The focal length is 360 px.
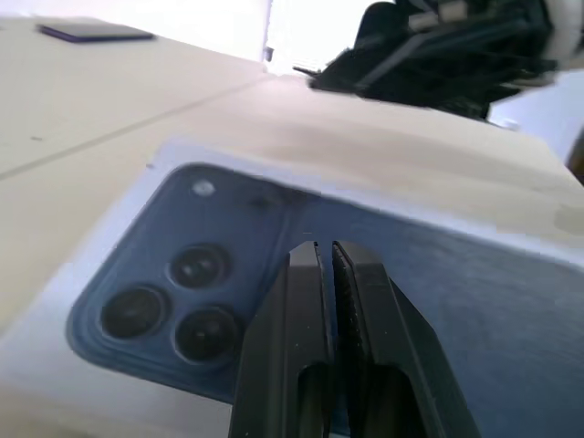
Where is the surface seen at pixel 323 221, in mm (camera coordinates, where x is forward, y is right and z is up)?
(131, 11, 0)

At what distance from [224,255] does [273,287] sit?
41 millimetres

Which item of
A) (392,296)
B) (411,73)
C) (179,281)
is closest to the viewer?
(392,296)

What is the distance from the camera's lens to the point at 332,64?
168 millimetres

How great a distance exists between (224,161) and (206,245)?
49 mm

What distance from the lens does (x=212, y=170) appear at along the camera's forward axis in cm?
14.2

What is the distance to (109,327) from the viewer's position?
0.291 ft

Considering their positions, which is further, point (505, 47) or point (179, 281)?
point (505, 47)

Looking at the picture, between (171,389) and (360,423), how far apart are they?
44mm

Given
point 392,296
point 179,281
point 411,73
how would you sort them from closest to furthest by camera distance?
point 392,296 < point 179,281 < point 411,73

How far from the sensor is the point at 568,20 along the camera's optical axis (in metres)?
0.150

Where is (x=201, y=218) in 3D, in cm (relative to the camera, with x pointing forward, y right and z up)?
(12.1, -3.0, 0.1)

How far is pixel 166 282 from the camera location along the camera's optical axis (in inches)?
3.94

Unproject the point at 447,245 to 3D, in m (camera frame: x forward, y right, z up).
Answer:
(0.129, 0.056, -0.009)

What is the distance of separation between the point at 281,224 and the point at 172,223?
0.119ft

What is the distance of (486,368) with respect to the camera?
0.099 m

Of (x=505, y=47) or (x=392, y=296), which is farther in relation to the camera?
(x=505, y=47)

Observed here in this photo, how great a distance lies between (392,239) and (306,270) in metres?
0.061

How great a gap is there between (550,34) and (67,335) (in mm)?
208

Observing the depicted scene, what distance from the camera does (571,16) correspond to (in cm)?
15.0

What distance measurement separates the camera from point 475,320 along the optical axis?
10.9cm

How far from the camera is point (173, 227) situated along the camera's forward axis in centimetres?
11.6

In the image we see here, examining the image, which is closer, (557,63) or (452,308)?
(452,308)
